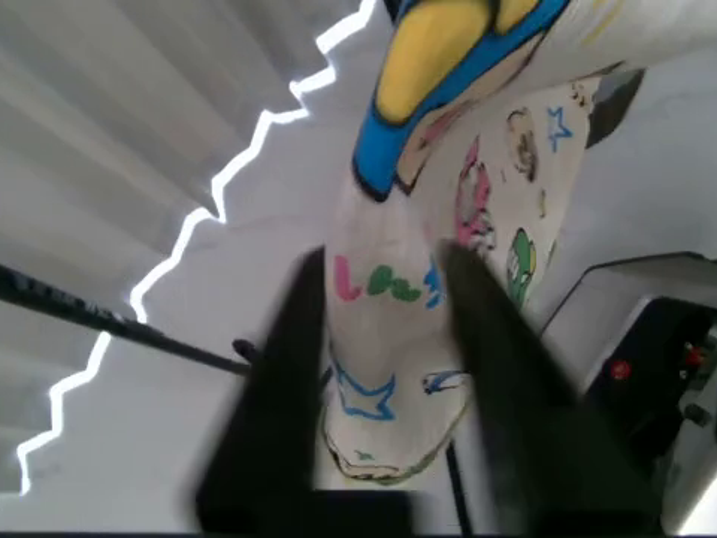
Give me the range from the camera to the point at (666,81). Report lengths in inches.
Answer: Estimated at 45.1 in.
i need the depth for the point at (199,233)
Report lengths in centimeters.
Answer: The depth is 143.9 cm.
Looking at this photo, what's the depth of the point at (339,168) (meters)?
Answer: It's roughly 1.350 m from the lens.
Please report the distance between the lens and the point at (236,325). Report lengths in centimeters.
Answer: 128.1 cm or so.
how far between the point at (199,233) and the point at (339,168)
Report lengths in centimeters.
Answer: Looks like 46.6 cm.
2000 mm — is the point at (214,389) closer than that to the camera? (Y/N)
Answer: Y
